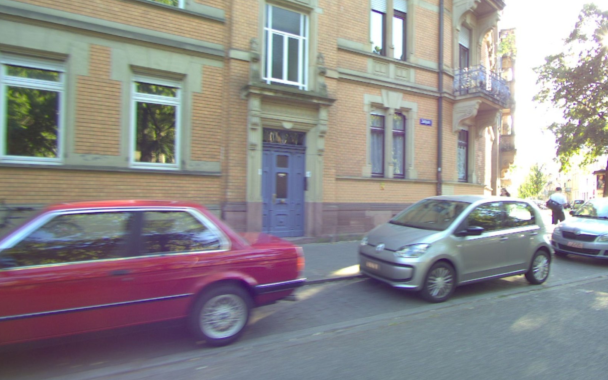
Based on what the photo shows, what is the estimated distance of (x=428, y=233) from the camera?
5314 millimetres

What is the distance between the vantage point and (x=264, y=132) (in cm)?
1116

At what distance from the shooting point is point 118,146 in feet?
27.2

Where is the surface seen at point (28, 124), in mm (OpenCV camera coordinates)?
(-8801, -2013, 12621)

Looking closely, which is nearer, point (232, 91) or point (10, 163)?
point (10, 163)

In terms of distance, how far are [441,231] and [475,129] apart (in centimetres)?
1017

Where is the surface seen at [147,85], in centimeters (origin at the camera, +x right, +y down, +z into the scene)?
(-463, -299, 1145)

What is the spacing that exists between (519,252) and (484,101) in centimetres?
836

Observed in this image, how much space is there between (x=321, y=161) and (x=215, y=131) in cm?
293

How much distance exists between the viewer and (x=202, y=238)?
4166 mm

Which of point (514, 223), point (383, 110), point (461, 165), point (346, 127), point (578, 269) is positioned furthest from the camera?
point (461, 165)

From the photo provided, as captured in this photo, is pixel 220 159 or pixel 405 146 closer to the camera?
pixel 220 159

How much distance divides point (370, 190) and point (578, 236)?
536 cm

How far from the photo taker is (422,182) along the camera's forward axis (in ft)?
40.2

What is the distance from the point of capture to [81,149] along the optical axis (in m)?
8.02

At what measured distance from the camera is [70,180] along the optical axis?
7.95 metres

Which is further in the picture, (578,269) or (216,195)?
(216,195)

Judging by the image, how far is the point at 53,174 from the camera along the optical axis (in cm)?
780

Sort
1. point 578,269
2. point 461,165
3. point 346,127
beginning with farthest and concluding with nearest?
point 461,165, point 346,127, point 578,269

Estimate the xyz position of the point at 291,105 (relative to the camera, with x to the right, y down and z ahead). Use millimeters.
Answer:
(-302, -2128, 9847)

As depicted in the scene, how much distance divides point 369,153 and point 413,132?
1.73 metres

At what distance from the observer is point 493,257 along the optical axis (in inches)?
222

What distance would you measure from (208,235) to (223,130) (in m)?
5.29
